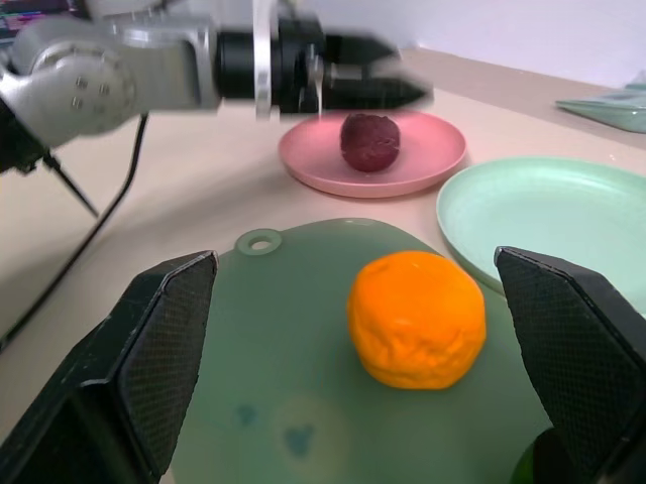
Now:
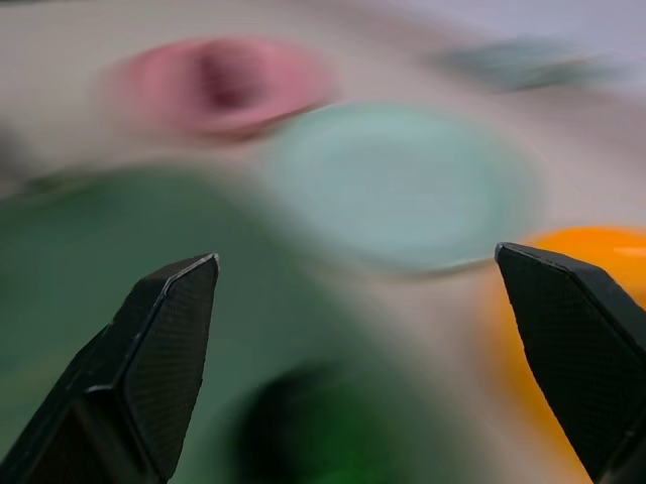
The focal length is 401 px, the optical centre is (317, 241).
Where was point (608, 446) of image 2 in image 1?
on the gripper
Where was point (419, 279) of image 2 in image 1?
hidden
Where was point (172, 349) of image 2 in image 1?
on the gripper
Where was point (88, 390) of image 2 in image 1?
on the gripper
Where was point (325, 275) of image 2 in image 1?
hidden
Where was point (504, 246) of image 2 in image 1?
on the gripper
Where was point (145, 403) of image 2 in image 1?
on the gripper
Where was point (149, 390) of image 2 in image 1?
on the gripper
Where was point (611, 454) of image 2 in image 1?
on the gripper
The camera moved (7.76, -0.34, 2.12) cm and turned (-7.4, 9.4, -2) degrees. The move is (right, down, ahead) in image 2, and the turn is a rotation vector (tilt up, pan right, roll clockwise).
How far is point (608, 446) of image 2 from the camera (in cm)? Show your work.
Same point in image 1: it moves with the camera, so can't triangulate
Depth ≈ 6.3 cm
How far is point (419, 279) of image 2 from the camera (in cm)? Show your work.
Same point in image 1: hidden, so can't triangulate
Depth ≈ 23.8 cm
